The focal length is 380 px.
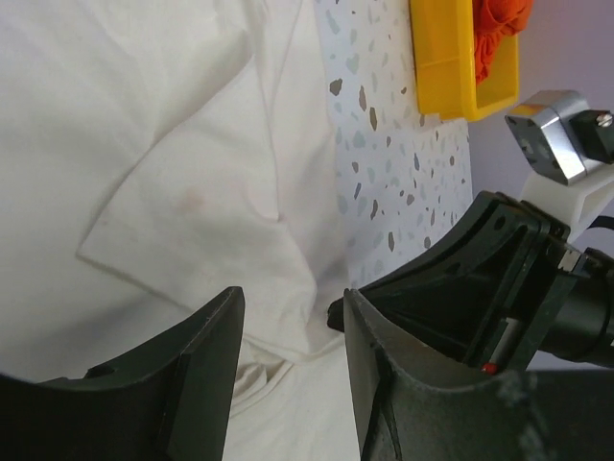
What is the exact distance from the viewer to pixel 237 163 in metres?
0.213

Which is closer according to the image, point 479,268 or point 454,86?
point 479,268

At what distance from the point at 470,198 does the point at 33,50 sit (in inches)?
22.57

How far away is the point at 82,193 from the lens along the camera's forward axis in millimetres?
150

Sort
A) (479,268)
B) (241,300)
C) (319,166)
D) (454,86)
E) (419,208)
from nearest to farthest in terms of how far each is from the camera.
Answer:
(241,300) → (479,268) → (319,166) → (454,86) → (419,208)

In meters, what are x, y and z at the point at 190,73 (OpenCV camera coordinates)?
(-0.062, -0.080, 0.186)

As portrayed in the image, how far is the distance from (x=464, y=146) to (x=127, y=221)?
1.679ft

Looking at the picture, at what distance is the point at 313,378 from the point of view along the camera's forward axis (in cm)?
27.9

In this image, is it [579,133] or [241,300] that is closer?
[241,300]

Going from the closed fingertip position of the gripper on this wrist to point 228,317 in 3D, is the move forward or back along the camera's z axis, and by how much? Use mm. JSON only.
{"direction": "back", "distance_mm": 31}

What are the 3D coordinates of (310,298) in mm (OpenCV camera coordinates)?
(-2, 46, 268)

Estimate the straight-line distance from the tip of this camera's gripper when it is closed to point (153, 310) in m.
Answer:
0.074

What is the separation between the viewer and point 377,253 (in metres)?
0.351

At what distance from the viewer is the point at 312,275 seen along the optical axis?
270 millimetres

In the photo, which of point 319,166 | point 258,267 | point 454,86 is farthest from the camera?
point 454,86

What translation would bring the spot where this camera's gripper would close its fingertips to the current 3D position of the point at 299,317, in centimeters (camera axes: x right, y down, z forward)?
(-0.1, 3.4, 11.3)

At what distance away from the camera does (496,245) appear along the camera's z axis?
183 millimetres

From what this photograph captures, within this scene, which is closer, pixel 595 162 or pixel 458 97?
pixel 595 162

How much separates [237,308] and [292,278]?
0.410 feet

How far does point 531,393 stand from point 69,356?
0.168 metres

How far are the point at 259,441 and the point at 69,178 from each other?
0.622 ft

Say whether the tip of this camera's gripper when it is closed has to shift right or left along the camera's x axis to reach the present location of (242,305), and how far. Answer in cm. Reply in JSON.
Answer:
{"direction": "left", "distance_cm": 1.9}

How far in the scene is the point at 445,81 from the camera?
1.240ft

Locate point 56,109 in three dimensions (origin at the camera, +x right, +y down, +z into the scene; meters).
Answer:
(-0.098, -0.047, 0.141)

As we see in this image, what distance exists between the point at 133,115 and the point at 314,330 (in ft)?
0.599

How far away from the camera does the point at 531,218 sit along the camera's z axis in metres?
0.181

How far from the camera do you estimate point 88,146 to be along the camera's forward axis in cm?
15.1
